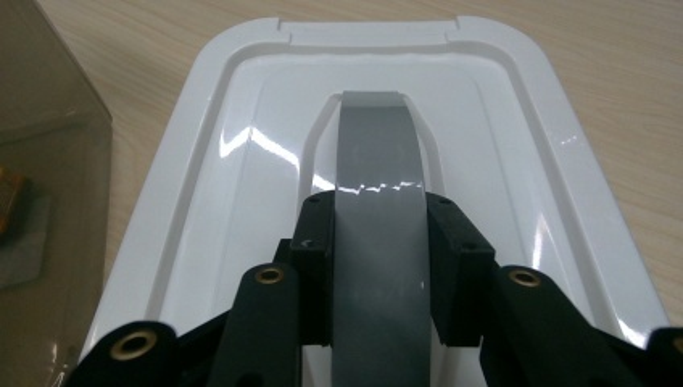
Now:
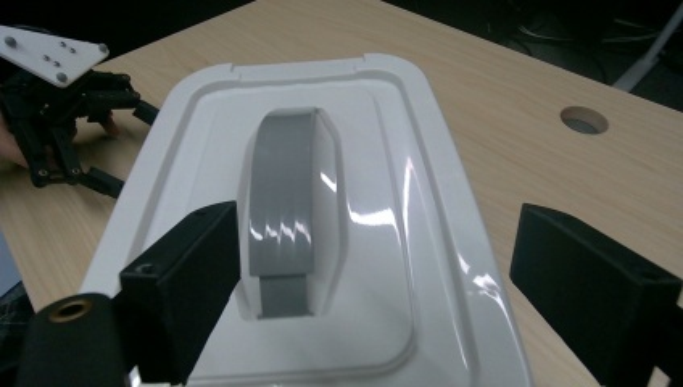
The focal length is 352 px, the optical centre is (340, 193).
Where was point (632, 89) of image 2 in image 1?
out of view
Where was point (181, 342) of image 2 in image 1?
on the gripper
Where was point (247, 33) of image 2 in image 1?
out of view
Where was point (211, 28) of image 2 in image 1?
out of view
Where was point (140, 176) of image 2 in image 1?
moved
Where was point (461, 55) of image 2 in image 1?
out of view
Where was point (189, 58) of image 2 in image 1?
out of view
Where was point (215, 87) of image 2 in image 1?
moved
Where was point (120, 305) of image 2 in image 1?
on the gripper
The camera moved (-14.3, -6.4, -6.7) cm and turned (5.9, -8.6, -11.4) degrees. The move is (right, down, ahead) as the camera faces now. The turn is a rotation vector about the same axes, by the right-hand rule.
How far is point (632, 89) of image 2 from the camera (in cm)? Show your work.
In image 1: out of view, so can't triangulate
Depth: about 153.5 cm
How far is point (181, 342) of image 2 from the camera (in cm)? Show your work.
In image 1: it moves with the camera, so can't triangulate
Depth: about 6.8 cm
